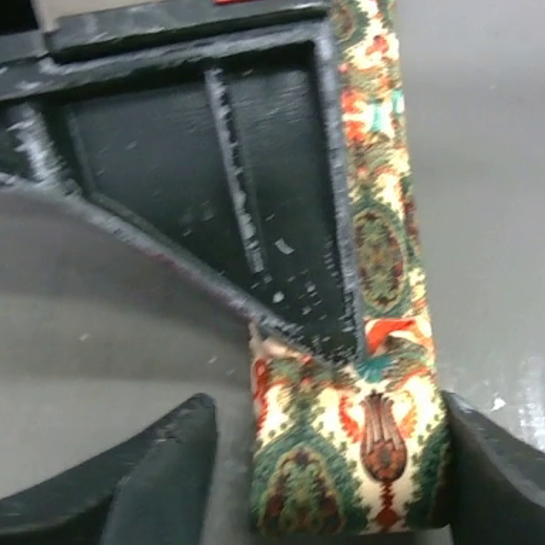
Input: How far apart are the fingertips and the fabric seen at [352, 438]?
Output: About 18mm.
